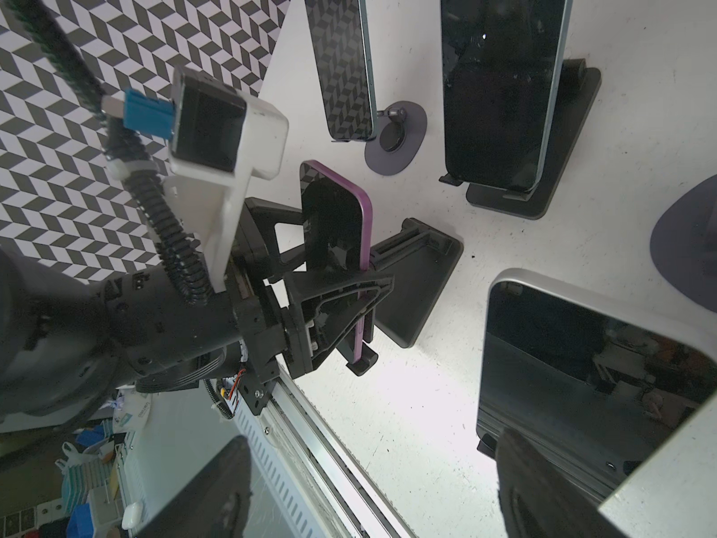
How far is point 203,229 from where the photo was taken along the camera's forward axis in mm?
158

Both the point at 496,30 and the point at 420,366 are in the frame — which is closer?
the point at 496,30

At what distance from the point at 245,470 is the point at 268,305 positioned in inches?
3.98

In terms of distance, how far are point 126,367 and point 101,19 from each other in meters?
0.573

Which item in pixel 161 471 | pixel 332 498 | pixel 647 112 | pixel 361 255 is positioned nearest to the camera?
pixel 361 255

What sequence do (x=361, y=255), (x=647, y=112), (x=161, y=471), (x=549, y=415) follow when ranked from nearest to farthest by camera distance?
(x=549, y=415), (x=361, y=255), (x=647, y=112), (x=161, y=471)

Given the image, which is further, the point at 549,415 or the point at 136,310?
the point at 136,310

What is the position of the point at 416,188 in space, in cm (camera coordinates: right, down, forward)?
(6.5, -8.2, 32.9)

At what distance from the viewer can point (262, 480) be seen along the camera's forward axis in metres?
0.402

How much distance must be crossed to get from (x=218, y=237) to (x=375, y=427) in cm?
24.8

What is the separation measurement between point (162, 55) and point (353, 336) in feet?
1.945

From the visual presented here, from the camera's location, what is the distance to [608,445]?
0.117m

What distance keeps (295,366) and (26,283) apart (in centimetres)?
12.0

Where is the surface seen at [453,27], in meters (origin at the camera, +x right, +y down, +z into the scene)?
(0.057, -0.135, 0.184)

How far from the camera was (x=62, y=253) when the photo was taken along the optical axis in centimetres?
53.3

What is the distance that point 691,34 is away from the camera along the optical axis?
21.2 cm

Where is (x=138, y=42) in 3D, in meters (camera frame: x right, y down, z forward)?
(-0.358, -0.343, 0.502)

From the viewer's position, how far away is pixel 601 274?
0.218 metres

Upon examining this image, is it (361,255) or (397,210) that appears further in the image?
(397,210)

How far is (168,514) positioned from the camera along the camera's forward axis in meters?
0.059

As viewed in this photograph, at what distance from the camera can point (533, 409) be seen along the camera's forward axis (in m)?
0.139

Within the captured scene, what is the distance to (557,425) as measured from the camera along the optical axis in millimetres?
133

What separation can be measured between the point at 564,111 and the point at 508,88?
0.105 meters
